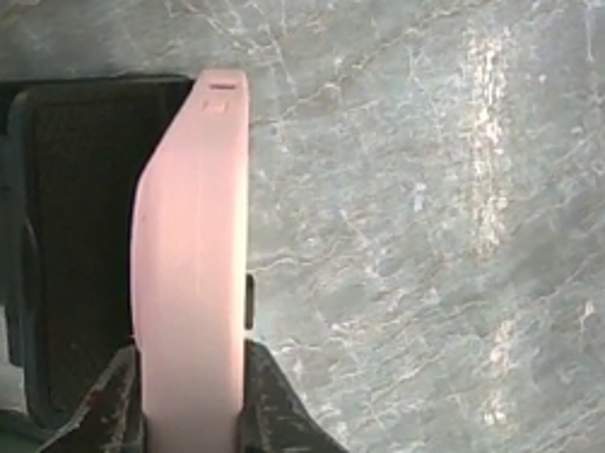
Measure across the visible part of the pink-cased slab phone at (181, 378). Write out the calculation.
Real size ≈ 1.1 cm
Edge pixels: (143, 378), (242, 378)
Size in the image = 242 − 143 = 99 px
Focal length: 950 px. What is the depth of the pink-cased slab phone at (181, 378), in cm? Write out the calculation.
Distance = focal length × real size / size in the image = 950 × 1.1 / 99 = 10.6 cm
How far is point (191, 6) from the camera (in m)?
0.31
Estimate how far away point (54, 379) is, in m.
0.18
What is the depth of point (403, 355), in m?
0.36
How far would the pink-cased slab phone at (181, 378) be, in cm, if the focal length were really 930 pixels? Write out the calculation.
Distance = focal length × real size / size in the image = 930 × 1.1 / 99 = 10.3 cm
